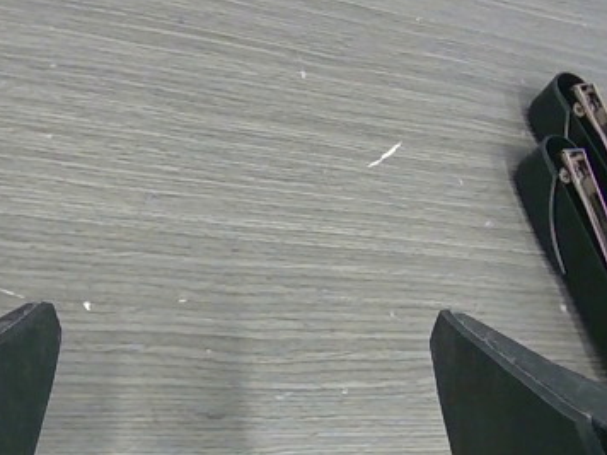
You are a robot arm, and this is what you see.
Estimate, in the real 3D scene, the distance from the point at <84, 143> to the point at <74, 326>. [centimeters] Round it.
Approx. 8 centimetres
What's the depth of the point at <275, 339> in this frame, in centimeters? Round it.
Approx. 27 centimetres
How far off is the point at <466, 21> from whoever took this picture, in centimeters? Round it.
Approx. 39 centimetres
